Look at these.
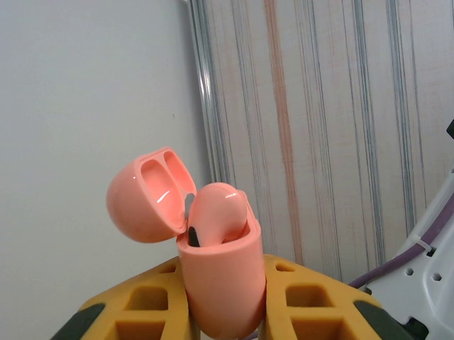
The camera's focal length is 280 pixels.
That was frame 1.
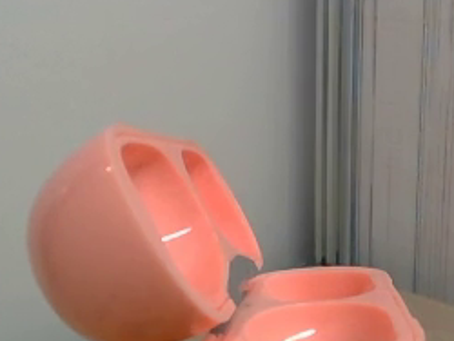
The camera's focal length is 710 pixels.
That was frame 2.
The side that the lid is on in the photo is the left.
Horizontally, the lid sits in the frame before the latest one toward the left.
